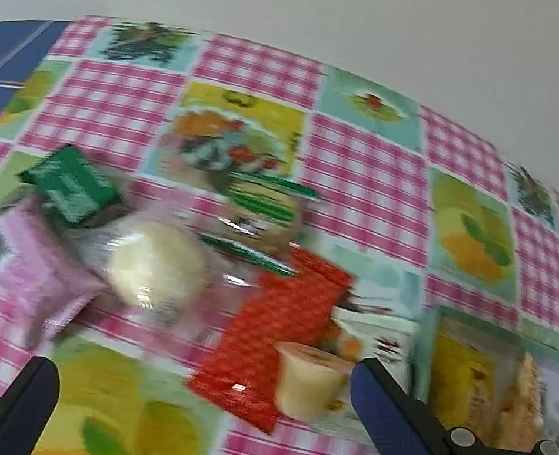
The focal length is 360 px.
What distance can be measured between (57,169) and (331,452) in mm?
272

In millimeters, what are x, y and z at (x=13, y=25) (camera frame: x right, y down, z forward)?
(-368, -320, 368)

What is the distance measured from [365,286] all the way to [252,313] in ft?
0.304

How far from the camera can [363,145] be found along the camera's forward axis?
33.3cm

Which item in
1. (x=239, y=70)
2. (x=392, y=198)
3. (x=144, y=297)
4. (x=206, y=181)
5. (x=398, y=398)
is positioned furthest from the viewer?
(x=239, y=70)

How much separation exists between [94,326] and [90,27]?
0.345 m

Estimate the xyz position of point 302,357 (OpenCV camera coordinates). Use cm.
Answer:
(1.4, 6.9, 18.7)

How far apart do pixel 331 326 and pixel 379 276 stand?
61 mm

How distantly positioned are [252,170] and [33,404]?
0.797ft

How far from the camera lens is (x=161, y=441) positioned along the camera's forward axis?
0.574 ft

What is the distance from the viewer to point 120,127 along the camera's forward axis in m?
0.284

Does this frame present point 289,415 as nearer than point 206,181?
Yes

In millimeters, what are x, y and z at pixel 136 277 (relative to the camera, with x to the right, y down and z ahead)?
(-77, 27, 184)

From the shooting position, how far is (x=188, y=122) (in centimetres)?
30.0

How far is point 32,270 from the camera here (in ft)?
0.565

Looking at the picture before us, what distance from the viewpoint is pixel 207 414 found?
0.191 m

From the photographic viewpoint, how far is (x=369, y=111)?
0.358 meters

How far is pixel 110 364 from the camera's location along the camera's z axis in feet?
0.624

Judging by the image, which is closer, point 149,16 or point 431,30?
point 431,30

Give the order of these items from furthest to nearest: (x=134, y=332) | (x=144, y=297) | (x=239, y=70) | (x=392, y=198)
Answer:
(x=239, y=70) > (x=392, y=198) > (x=134, y=332) > (x=144, y=297)

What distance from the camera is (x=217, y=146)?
29.4 centimetres

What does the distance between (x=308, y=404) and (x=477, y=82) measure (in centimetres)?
38.6

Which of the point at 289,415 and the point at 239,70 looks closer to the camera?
the point at 289,415
